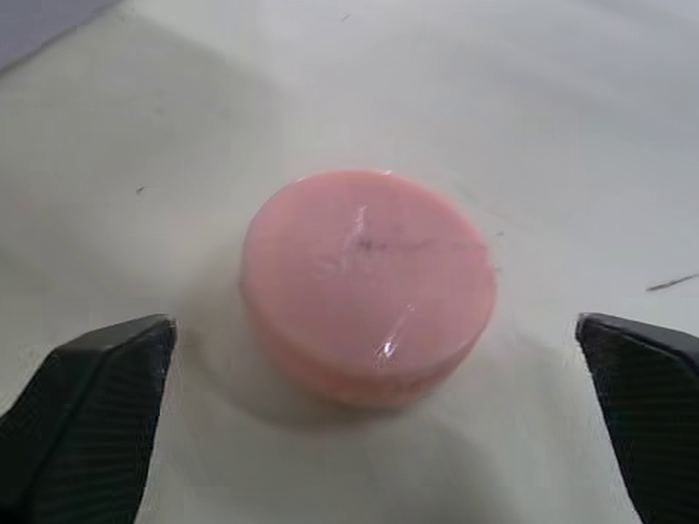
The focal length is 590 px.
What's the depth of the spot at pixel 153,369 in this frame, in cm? The depth is 8.5 centimetres.
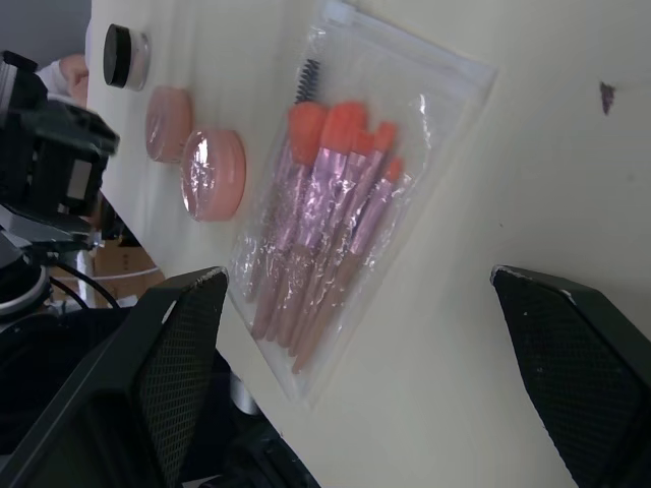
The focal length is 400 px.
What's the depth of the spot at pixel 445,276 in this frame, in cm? The depth is 12.0 centimetres.
